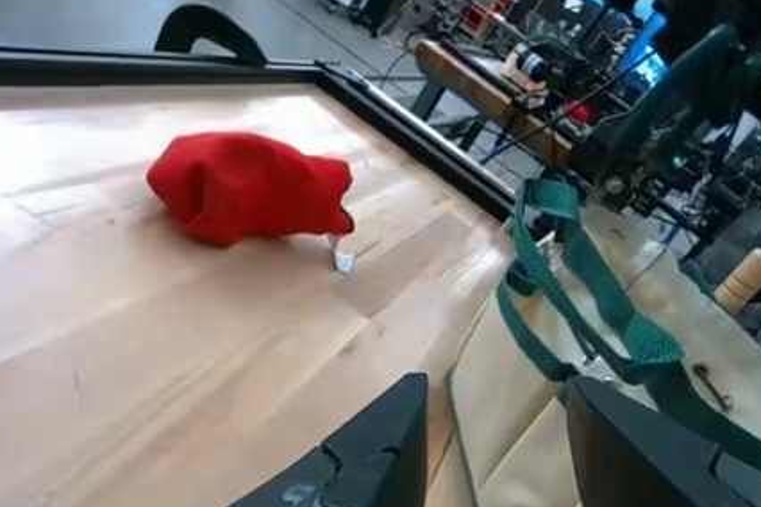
> How long is the red glove near 242,188, measured along its longest visible side (inches)? Leave out the unit.
5
> So how far away from us is the red glove near 242,188 in this picture (inches)? Leave out the unit.
14
> teleop here, will the red glove near 242,188 fit between the pads at 2 inches open? Return a boolean.
false
> Roughly how far is the wooden handle near 758,268 from the red glove near 242,188 in the actual scene (inches)? Leave out the unit.
12
